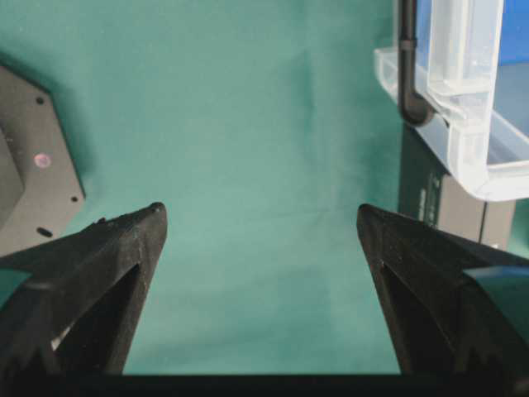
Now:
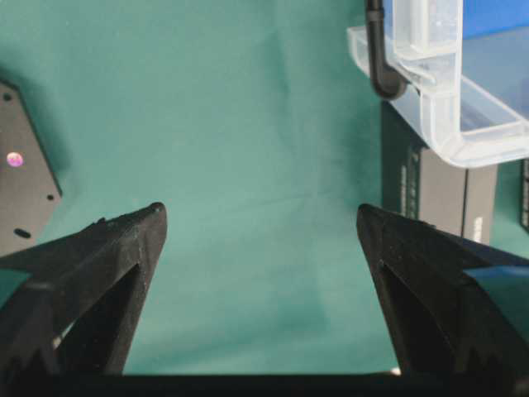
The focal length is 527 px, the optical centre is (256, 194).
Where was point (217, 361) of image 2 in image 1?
[224, 366]
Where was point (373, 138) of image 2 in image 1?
[393, 158]
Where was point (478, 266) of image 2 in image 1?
on the gripper
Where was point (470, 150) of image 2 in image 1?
[495, 184]
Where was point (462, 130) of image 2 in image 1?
[488, 163]
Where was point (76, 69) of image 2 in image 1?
[108, 75]
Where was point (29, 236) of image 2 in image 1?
[51, 235]
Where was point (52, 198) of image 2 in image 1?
[76, 199]
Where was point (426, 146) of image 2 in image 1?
[449, 175]
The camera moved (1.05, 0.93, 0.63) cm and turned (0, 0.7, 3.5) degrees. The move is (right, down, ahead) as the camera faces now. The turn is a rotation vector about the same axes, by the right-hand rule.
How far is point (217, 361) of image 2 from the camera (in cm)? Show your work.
In image 1: (224, 366)
Lens distortion: small
With the camera's turn undone = (224, 366) rotated by (0, -0.7, -3.5) degrees = (228, 368)
Disparity in x = 228 − 217 = 11 px
Pixels from centre = 228 − 256 = -28 px
Depth = (focal length × move right − pixels from centre × move ahead) ÷ disparity = (527 × 1.05 − (-28) × 0.63) ÷ 11 = (553.35 − (-17.64)) ÷ 11 = 570.99 ÷ 11 = 51.9 cm
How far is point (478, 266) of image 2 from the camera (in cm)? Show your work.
In image 1: it moves with the camera, so can't triangulate
Estimated depth ≈ 10.3 cm
